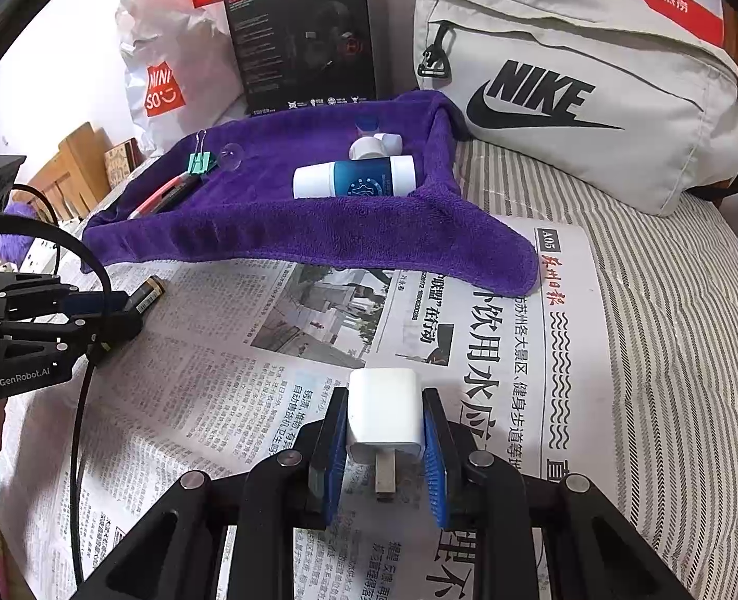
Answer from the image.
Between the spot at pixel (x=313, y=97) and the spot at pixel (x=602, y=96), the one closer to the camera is the spot at pixel (x=602, y=96).
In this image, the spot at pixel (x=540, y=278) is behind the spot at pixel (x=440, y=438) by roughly 0.068 m.
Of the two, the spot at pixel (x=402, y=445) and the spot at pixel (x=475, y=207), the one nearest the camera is the spot at pixel (x=402, y=445).
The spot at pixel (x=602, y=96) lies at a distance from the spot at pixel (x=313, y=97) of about 0.368 m.
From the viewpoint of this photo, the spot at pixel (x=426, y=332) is 0.148 m away.
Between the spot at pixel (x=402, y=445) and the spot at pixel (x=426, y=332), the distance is 0.064 m.
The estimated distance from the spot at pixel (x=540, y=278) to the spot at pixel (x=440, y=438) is 0.112 m.
